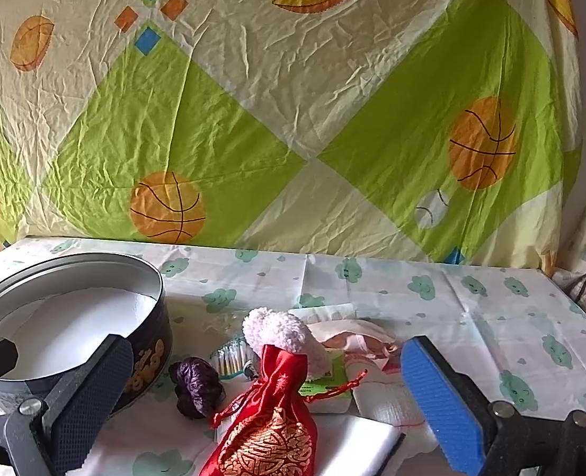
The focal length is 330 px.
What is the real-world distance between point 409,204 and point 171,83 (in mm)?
438

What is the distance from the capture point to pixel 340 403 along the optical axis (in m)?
0.255

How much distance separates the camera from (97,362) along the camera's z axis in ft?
0.265

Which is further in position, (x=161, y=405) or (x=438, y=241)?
(x=438, y=241)

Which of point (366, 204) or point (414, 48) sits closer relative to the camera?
point (414, 48)

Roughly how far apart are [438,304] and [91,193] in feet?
2.068

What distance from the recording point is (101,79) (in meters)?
0.445

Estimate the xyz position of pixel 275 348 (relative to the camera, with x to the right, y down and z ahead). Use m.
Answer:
(-0.012, 0.082, 0.231)

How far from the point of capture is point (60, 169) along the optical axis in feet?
1.686

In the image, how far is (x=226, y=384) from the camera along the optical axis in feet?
0.829

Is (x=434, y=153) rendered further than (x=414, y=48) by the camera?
Yes

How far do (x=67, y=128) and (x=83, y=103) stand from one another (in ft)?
0.212

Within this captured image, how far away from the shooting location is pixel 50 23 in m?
0.393

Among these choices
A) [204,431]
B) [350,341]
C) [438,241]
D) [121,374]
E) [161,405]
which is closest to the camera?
[121,374]

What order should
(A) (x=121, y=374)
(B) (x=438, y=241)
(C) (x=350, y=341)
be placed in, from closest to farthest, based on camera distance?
1. (A) (x=121, y=374)
2. (C) (x=350, y=341)
3. (B) (x=438, y=241)

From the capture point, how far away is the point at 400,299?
445mm

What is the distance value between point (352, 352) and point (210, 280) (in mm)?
260

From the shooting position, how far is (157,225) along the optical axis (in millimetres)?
563

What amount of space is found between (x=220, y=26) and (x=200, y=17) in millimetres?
39

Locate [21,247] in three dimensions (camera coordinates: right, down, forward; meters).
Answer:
(-0.630, 0.019, 0.564)

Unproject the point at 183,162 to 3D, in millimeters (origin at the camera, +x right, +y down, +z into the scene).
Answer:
(-178, -124, 501)

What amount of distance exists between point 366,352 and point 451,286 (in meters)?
0.249

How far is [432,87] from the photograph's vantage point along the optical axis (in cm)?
44.2
